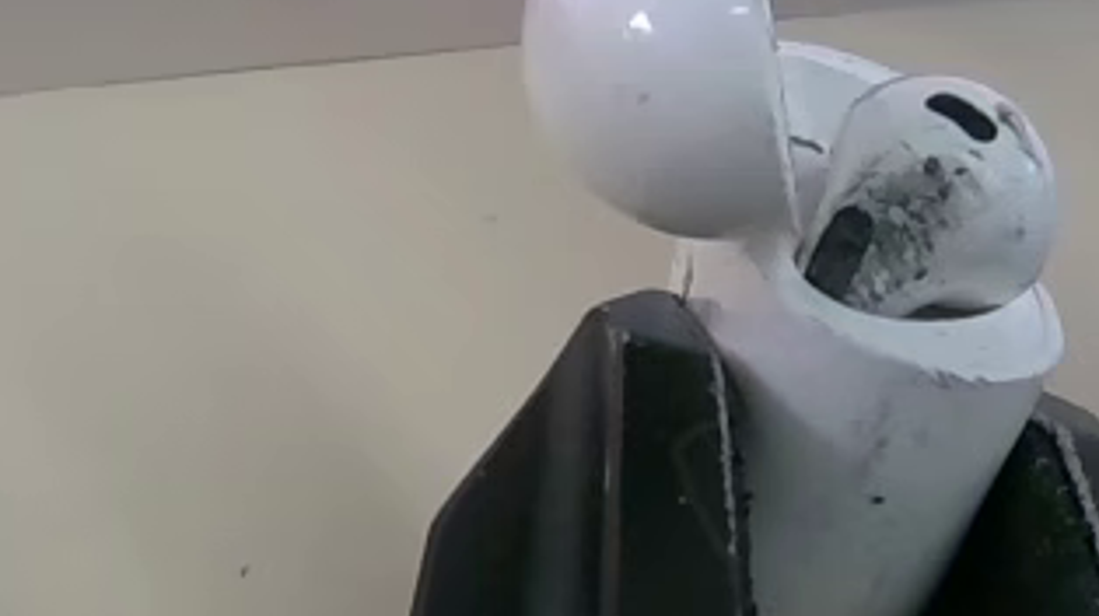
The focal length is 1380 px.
With a barrier placed midway between the earbud at 939,211 and the lid, which side of it in the image, left or right, would the arm reach to grab the earbud at 939,211?
(A) right (B) left

(A) right

Which way would you flick the lid, right or left from the camera's view, to widen its gap to the earbud at 939,211?
(A) left (B) right

(A) left

